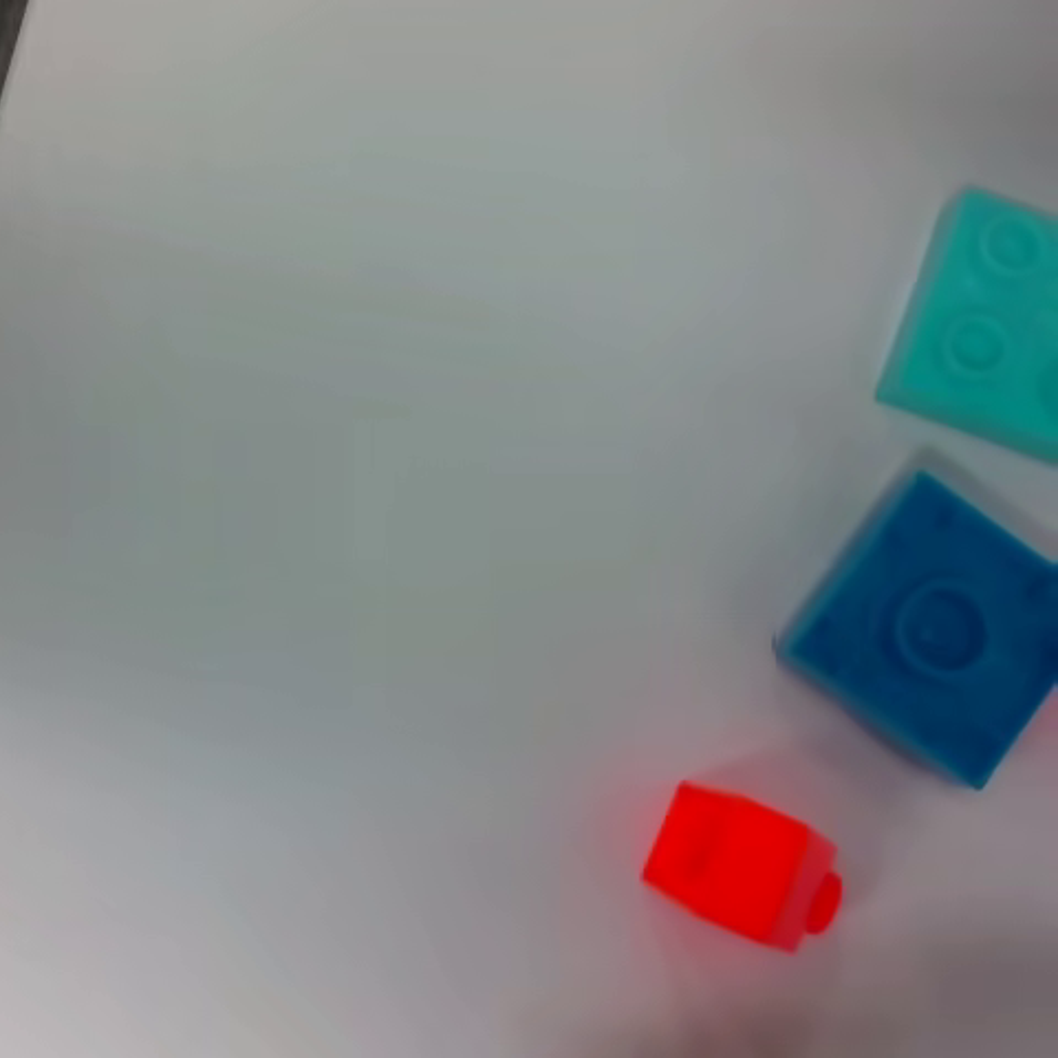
1. The red block at pixel (739, 867) is fixed in place; which horizontal direction should the blue block at pixel (922, 651) be shifted to reach it? Return JSON.
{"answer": "left"}
2. Is the red block at pixel (739, 867) narrow enough for fingers limited to a 40 mm opening? Return JSON.
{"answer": true}
3. To land on the red block at pixel (739, 867), should the blue block at pixel (922, 651) move up or down on screen? Return JSON.
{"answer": "down"}
